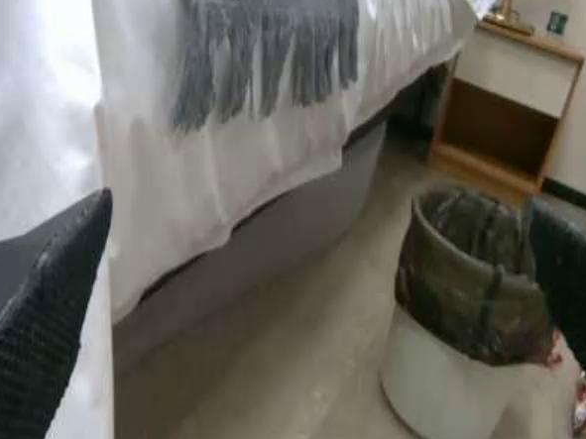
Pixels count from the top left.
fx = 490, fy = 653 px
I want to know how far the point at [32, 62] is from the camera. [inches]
I'd estimate 11.2 in.
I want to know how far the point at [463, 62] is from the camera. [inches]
I'd estimate 66.9 in.
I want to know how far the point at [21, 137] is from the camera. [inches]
I'd estimate 11.0 in.
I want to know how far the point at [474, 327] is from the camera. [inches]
I'd estimate 27.4 in.
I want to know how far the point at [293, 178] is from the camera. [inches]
I'd estimate 30.0 in.
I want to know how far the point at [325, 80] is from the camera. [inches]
I'd estimate 26.1 in.
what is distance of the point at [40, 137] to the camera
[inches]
Around 11.0 in.
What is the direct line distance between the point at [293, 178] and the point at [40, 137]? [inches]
Just about 19.9 in.
